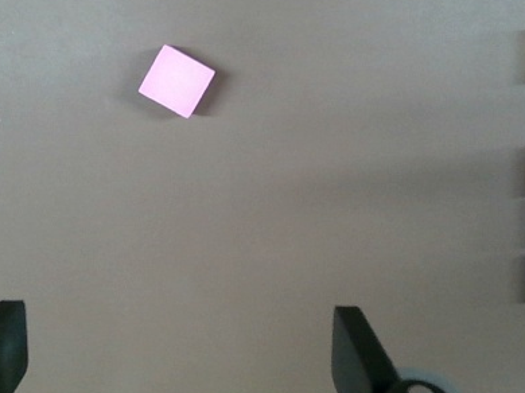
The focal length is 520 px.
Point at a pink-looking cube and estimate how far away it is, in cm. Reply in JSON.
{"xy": [177, 80], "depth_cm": 56.9}
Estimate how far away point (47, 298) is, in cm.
67.1
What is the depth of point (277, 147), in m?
0.640
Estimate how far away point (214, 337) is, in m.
0.677
